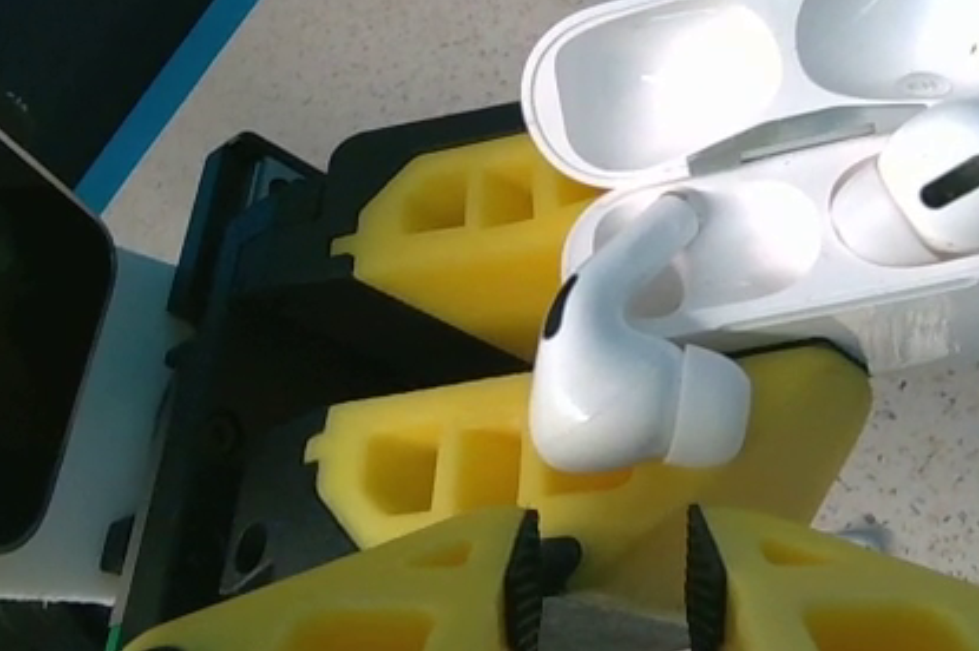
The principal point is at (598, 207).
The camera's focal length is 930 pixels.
**Measured from the camera, what are the coordinates of the earbud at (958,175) along x right, y down, z forward? Please use centimeters.**
3.8, -0.3, 9.6

